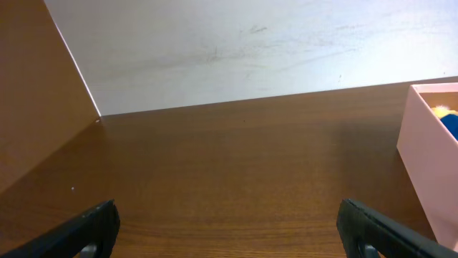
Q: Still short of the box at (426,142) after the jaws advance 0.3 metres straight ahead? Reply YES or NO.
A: NO
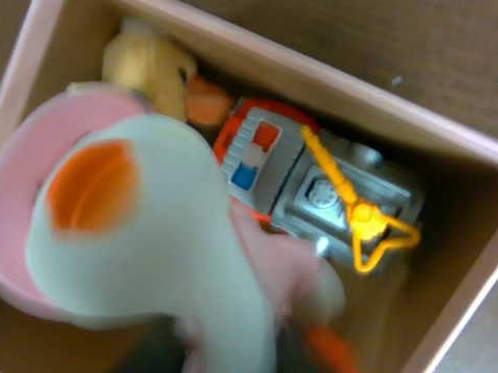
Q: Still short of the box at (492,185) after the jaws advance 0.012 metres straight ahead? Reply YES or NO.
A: YES
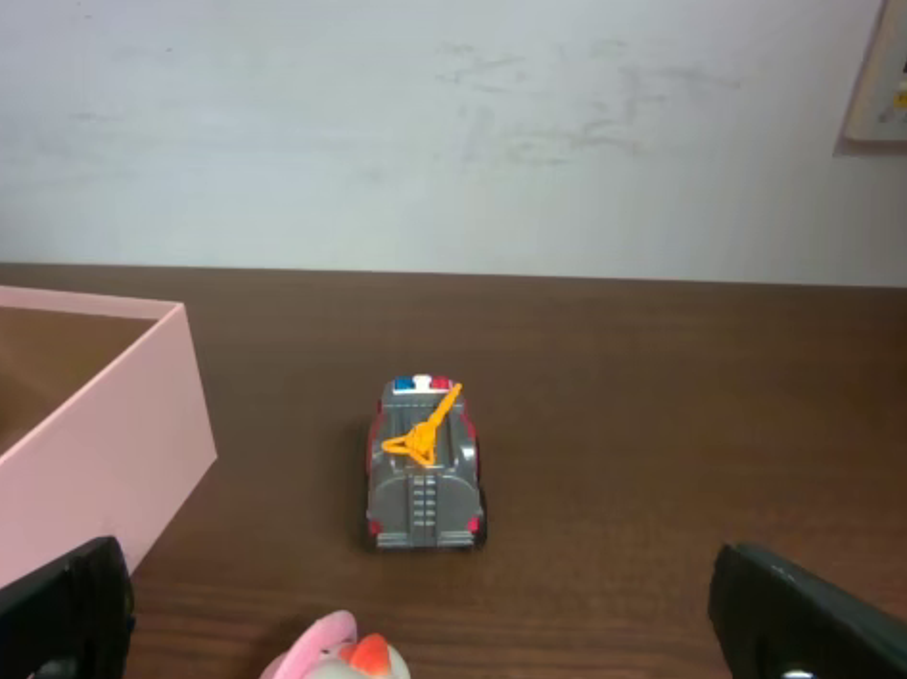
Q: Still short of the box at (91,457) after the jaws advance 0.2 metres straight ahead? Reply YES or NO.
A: NO
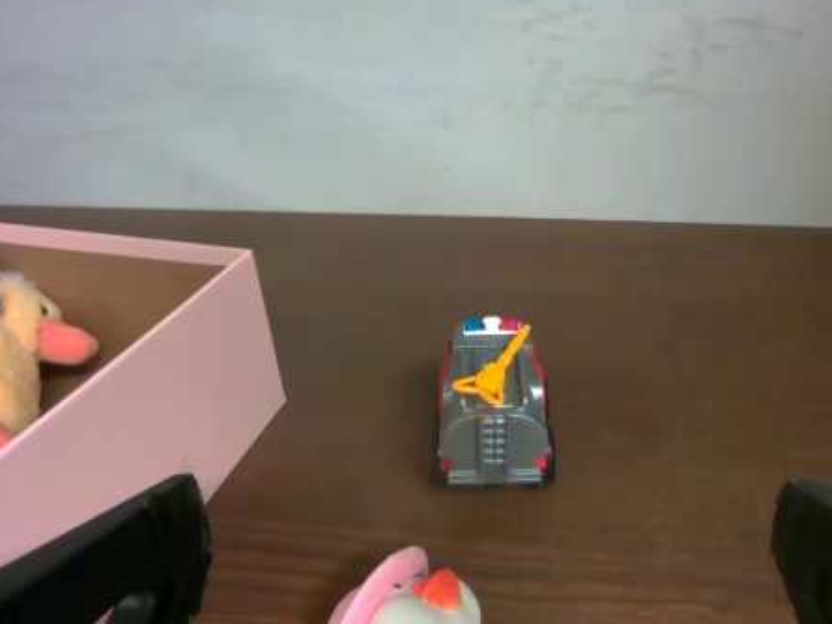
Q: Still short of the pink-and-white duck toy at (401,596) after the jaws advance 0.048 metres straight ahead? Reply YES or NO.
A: YES
